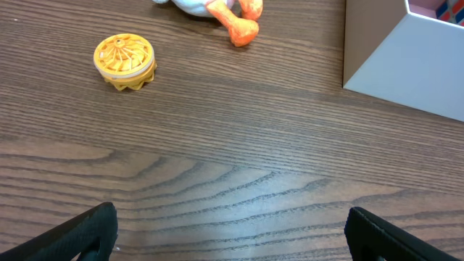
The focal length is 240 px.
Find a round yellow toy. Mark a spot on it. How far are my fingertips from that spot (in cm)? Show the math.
Where the fingertips would meet: at (230, 214), depth ≈ 9.5 cm
Round yellow toy: at (125, 61), depth ≈ 20.2 cm
Ahead = object depth - fingertip depth = 20.2 - 9.5 = 10.7 cm
Right of the fingertips ≈ -9.2 cm
Down from the fingertips ≈ -9.3 cm
Distance = sqrt(ahead^2 + right^2 + down^2) = sqrt(10.7^2 + (-9.2)^2 + (-9.3)^2) = 16.9 cm
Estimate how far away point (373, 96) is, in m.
0.249
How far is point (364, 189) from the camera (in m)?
0.203
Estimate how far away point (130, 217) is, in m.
0.172
